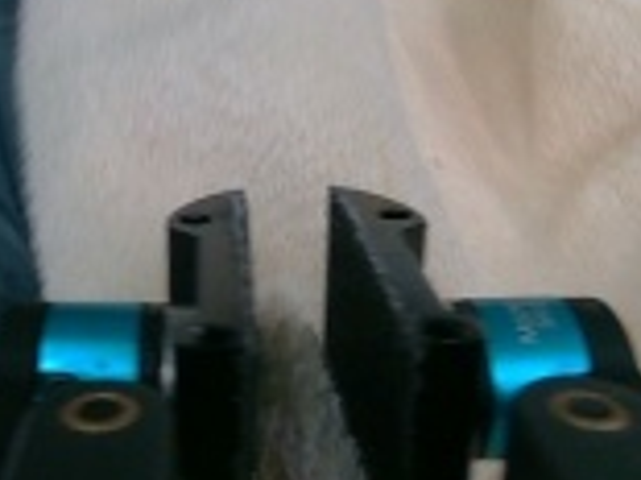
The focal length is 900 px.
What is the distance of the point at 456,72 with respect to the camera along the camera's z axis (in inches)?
8.90

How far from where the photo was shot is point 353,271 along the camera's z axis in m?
0.101

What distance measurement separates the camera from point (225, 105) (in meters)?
0.155

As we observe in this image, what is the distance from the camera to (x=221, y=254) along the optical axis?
92mm

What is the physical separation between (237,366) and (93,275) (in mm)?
79

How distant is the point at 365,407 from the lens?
94mm

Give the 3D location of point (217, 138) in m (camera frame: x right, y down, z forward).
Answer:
(-0.018, -0.017, 0.153)

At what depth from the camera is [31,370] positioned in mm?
76

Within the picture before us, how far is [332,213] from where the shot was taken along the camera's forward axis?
0.117 m

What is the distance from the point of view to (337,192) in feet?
0.384

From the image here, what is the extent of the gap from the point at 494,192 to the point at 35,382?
0.145 meters

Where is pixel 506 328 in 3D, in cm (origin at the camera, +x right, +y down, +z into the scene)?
(1.6, 0.8, 8.3)

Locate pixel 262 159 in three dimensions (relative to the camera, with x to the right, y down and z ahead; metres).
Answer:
(-0.010, -0.013, 0.150)

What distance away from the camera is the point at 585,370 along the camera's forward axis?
0.081 metres
